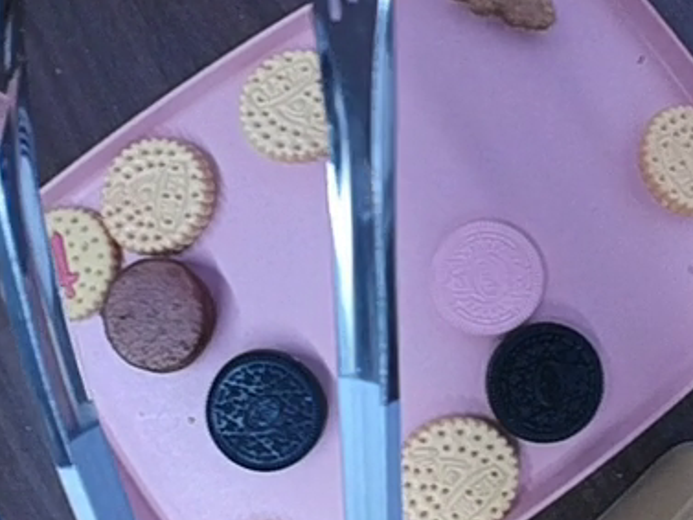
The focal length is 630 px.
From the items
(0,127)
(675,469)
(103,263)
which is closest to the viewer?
(0,127)

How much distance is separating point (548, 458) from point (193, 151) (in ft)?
0.609

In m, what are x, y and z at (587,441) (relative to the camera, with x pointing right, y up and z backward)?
(0.094, -0.072, -0.226)

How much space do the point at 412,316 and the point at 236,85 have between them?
121 mm

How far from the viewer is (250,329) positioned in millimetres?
243

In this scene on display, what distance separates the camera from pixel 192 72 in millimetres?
261

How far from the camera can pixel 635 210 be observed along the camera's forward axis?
9.42 inches

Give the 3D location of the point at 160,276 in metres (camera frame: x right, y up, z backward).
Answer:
(-0.070, -0.006, -0.230)

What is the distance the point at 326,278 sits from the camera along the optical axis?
0.796ft

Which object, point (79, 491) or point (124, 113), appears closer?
point (79, 491)

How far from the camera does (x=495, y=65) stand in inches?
9.85

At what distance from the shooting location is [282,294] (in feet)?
0.799

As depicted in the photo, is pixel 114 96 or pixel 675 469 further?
pixel 114 96

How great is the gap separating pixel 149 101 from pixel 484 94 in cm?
14.4

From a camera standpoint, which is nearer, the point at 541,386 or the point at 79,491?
the point at 79,491

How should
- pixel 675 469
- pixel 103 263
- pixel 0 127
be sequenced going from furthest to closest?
pixel 103 263
pixel 675 469
pixel 0 127

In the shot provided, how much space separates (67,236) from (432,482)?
177 millimetres

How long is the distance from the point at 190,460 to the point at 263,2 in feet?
0.652

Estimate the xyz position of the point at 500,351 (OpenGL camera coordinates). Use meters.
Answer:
(0.057, -0.034, -0.226)

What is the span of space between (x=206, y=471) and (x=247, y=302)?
0.070 metres

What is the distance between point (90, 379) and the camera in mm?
244

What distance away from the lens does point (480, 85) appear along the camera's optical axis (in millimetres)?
249

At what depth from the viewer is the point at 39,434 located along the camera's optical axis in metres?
0.245
